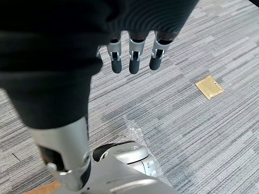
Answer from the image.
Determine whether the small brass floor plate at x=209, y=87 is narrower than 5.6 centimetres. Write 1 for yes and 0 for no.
0
